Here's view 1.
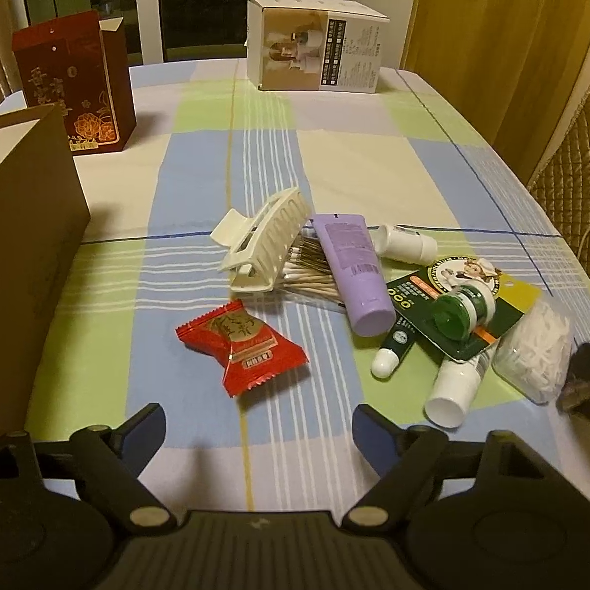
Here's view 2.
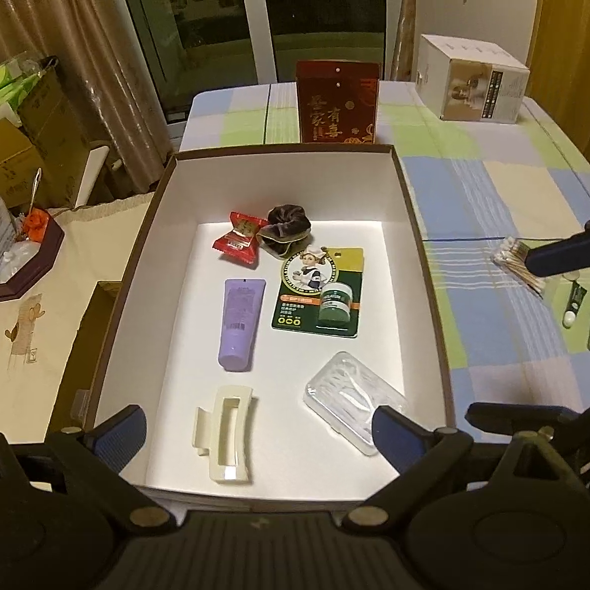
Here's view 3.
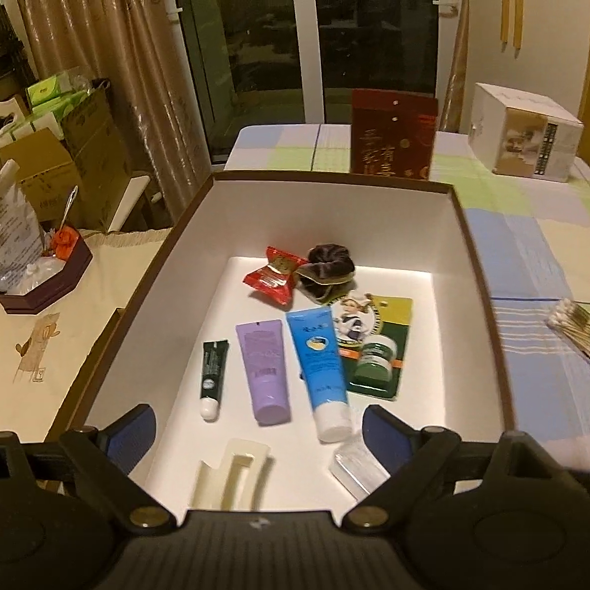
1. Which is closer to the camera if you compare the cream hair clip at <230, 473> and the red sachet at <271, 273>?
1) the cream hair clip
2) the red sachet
1
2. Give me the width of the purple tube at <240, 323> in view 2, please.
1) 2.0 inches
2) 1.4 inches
2
